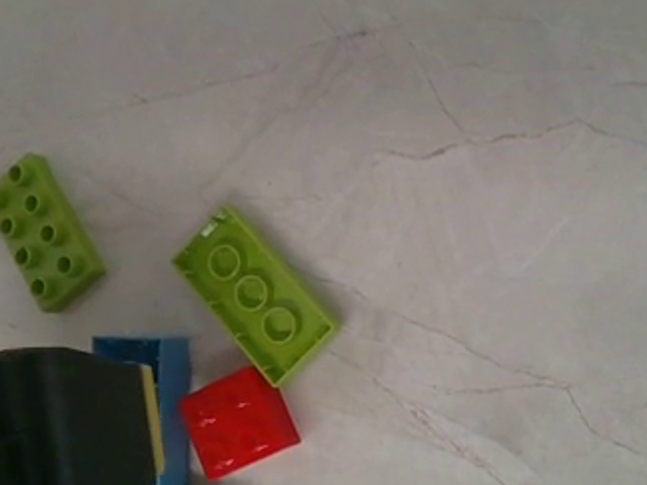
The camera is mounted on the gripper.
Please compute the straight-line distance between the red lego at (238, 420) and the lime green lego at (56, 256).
0.109 m
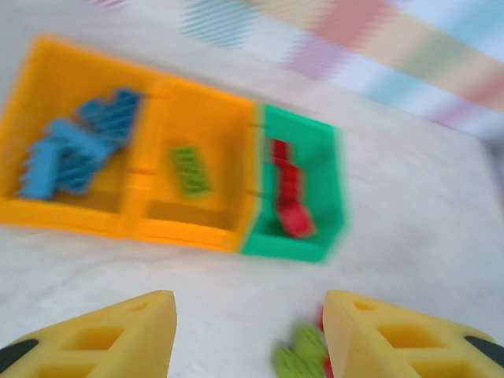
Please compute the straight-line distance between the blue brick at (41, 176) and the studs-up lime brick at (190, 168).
0.154 m
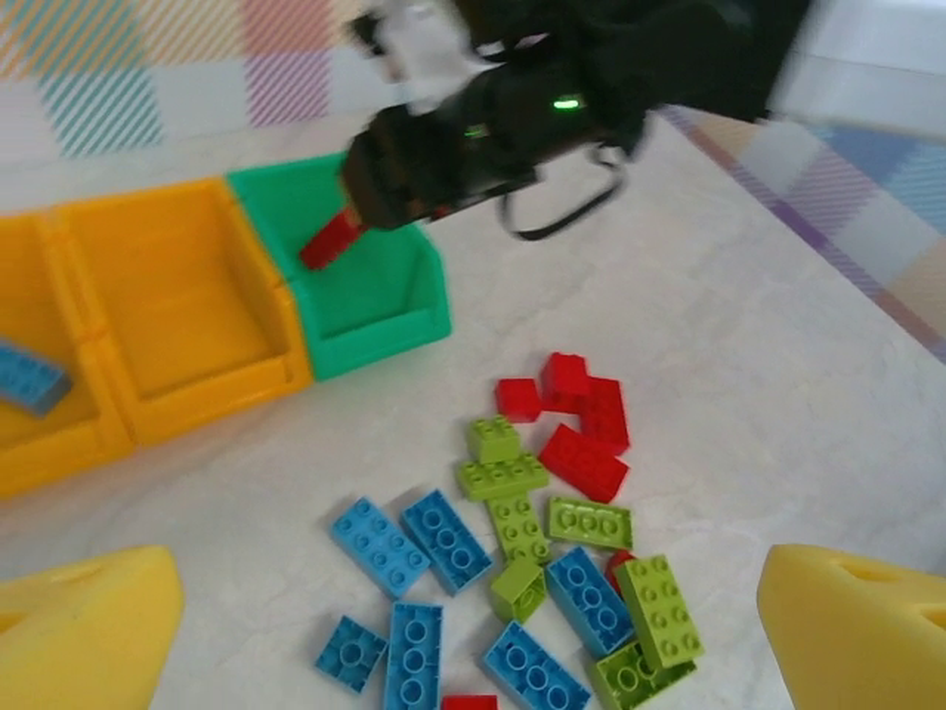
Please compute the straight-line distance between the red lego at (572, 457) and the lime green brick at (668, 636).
0.137 m
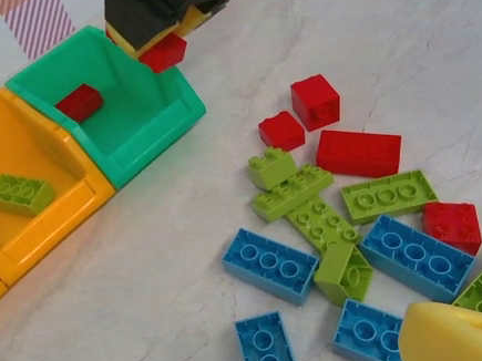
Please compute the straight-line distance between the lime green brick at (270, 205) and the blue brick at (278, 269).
0.052 m
